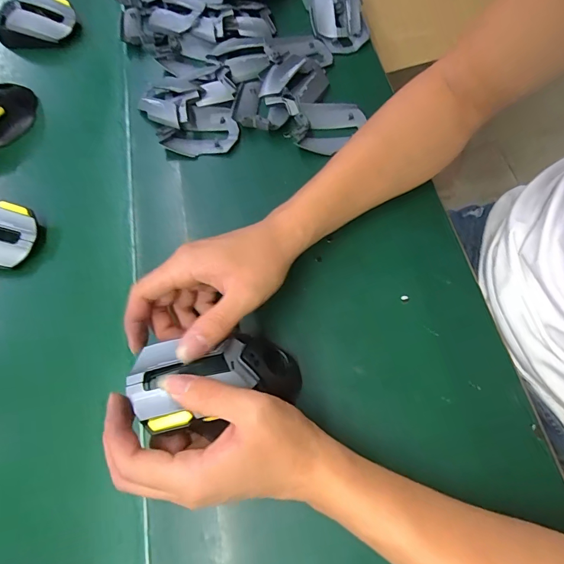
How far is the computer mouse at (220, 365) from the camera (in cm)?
27.0
